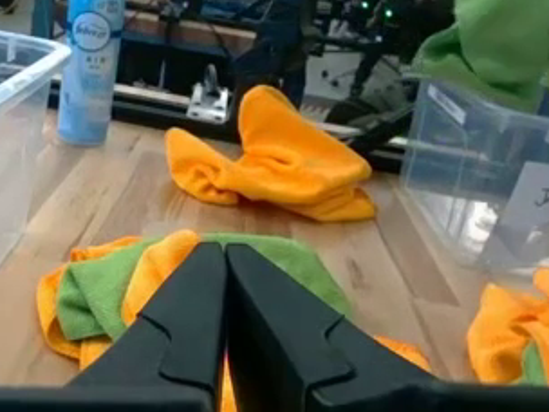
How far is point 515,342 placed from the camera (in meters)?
0.393

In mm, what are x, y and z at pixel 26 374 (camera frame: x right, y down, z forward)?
(-136, 93, 309)

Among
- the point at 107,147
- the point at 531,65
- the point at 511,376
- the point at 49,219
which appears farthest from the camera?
the point at 107,147

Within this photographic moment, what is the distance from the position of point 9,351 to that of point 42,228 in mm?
149

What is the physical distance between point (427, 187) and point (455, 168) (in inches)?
2.92

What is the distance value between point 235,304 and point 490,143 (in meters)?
0.485

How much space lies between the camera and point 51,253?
1.382ft

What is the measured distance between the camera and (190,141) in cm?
59.8

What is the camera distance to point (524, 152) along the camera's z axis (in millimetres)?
515

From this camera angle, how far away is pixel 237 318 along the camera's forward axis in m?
0.088

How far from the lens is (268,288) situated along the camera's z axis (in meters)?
0.085

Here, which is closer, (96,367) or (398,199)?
(96,367)

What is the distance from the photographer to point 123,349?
2.55 inches

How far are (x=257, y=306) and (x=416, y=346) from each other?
0.378m

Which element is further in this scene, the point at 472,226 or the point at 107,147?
the point at 107,147

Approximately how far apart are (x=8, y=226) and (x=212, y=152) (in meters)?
0.237

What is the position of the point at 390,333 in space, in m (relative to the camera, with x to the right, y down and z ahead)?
(0.080, 0.090, 0.441)

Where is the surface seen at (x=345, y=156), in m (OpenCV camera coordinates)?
(0.072, -0.053, 0.635)

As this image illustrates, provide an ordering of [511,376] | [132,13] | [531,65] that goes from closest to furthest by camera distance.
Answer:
[511,376], [531,65], [132,13]

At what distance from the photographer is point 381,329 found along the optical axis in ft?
1.454

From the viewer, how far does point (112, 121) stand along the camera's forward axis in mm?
728

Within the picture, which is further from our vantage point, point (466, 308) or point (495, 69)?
point (495, 69)

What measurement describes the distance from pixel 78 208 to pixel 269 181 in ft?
0.616
